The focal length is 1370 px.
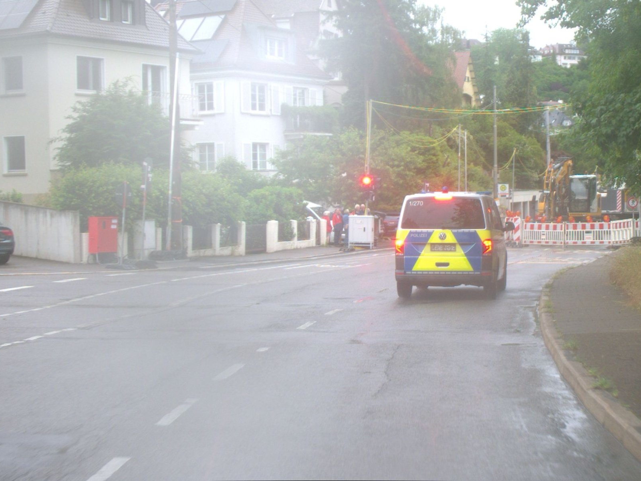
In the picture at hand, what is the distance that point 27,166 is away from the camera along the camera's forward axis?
174ft

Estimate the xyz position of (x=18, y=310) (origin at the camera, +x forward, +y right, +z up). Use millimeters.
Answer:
(22028, -4851, -1121)

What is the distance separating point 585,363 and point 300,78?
2368 inches

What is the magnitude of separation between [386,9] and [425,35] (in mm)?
2844

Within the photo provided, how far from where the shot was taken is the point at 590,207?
5780 cm

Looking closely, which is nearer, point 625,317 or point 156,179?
point 625,317

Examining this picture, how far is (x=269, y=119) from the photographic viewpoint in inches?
2760

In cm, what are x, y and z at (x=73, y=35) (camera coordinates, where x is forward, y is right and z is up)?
(5107, -919, 760)

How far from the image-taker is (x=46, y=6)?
5261cm

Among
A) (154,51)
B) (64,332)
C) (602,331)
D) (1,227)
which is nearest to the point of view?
(602,331)

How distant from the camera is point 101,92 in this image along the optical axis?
2085 inches

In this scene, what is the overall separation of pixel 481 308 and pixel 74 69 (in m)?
32.4

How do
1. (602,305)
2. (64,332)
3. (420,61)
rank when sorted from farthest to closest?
(420,61), (602,305), (64,332)

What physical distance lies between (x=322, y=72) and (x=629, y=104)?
170 feet

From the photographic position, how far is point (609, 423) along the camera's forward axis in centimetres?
1014

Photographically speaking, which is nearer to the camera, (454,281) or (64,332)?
(64,332)

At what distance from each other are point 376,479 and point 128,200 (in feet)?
101

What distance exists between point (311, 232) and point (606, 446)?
44514mm

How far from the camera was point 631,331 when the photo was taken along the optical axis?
1626cm

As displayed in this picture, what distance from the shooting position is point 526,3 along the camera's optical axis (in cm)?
3479

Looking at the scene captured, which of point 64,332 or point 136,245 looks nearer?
point 64,332

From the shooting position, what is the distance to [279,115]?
70788mm

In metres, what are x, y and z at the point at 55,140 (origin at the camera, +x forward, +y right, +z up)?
(51.53, -9.95, 3.75)
